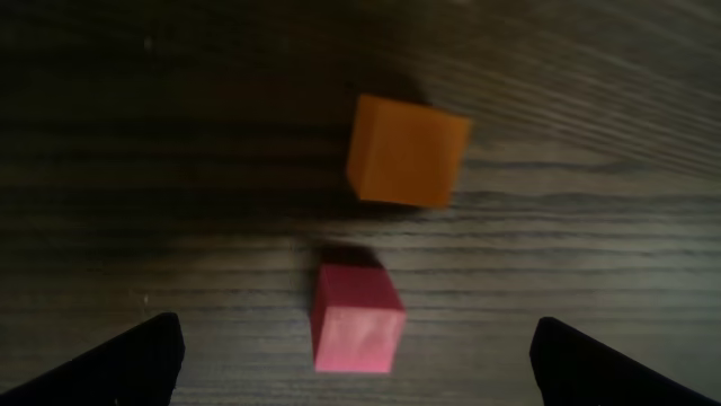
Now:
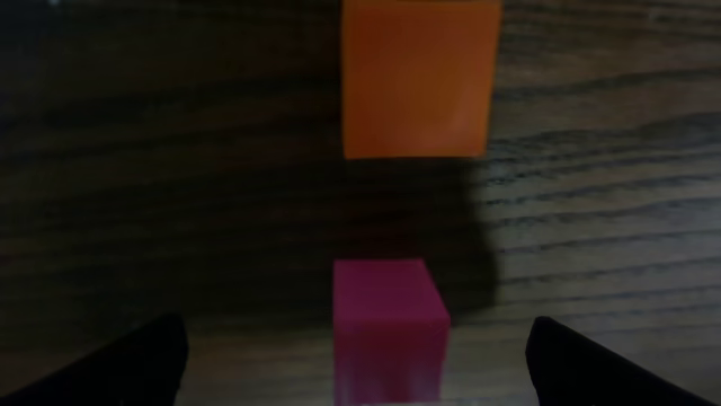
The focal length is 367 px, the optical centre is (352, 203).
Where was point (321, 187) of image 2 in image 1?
[321, 209]
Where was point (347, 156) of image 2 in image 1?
[361, 197]
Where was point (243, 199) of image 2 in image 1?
[260, 209]
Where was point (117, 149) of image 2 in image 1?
[168, 158]
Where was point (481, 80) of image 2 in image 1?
[451, 164]
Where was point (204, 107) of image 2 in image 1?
[245, 138]
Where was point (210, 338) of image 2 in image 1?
[208, 316]
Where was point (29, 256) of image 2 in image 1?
[67, 233]
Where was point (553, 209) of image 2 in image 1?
[480, 244]
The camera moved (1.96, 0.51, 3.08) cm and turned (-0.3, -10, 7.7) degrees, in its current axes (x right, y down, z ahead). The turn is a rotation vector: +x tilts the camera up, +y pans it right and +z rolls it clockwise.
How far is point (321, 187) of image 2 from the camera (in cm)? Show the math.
In image 1: (321, 209)
Lens distortion: small
Without the rotation = (321, 209) rotated by (0.3, 10, -7.7) degrees = (386, 207)
Shift in x = 386 - 321 = 65 px
Pixels from centre = 386 - 352 = 34 px
Depth = (focal length * move right - pixels from centre * move ahead) / shift = (367 * 1.96 - 34 * 3.08) / 65 = (719.32 - 104.72) / 65 = 614.6 / 65 = 9.5 cm
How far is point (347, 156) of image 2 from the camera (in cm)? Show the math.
In image 1: (361, 197)
Lens distortion: small
Without the rotation = (361, 197) rotated by (0.3, 10, -7.7) degrees = (425, 189)
Shift in x = 425 - 347 = 78 px
Pixels from centre = 425 - 352 = 73 px
Depth = (focal length * move right - pixels from centre * move ahead) / shift = (367 * 1.96 - 73 * 3.08) / 78 = (719.32 - 224.84) / 78 = 494.48 / 78 = 6.3 cm
